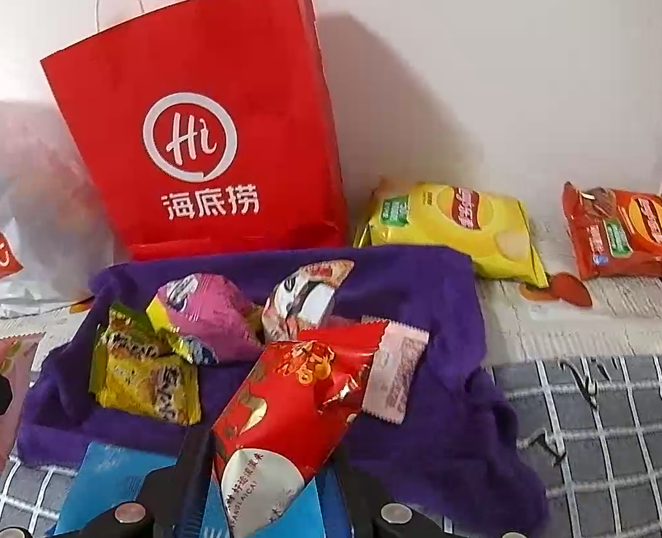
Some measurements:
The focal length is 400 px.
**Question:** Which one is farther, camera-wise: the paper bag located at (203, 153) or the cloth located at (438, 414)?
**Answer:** the paper bag

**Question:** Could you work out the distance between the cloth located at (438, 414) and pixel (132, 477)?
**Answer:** 0.198 m

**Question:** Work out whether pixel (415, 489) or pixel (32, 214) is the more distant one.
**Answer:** pixel (32, 214)

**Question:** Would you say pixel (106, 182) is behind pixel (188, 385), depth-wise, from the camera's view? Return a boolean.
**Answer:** true

